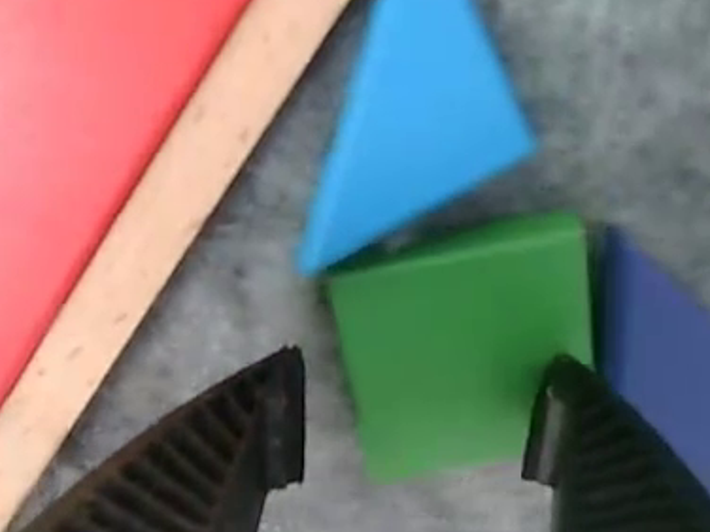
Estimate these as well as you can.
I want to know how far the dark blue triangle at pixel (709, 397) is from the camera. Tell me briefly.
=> The dark blue triangle at pixel (709, 397) sits about 12.9 cm away.
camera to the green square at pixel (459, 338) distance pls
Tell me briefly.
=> 12.2 cm or so.
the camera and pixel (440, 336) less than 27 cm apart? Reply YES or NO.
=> YES
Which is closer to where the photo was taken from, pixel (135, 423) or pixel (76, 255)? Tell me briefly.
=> That would be pixel (76, 255).
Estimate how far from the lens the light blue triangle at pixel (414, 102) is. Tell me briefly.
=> Its depth is about 10.5 cm.
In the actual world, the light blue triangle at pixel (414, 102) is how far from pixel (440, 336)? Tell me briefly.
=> 3.5 cm or so.
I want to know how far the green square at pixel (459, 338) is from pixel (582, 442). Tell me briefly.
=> Roughly 2.3 cm.
